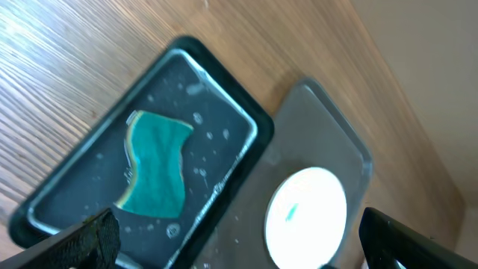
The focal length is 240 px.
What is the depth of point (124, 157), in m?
0.283
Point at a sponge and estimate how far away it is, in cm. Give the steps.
Location: (153, 197)
Edge pixels: (147, 215), (163, 116)
Apparent size = sqrt((163 - 147)^2 + (215 - 116)^2) = 100 px
Actual size ≈ 12.3 cm
Distance = focal length * actual size / apparent size = 240 * 12.3 / 100 = 29.5 cm
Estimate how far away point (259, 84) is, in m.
0.387
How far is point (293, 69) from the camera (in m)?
0.425
